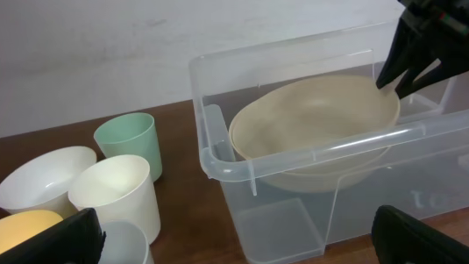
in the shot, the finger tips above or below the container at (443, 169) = below
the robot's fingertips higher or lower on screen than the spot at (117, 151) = lower
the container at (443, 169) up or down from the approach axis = down
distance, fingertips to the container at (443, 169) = 23.4 cm
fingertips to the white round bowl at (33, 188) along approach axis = 24.4 cm
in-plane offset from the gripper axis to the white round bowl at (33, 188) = 29.1 cm to the left; 18.6 cm down
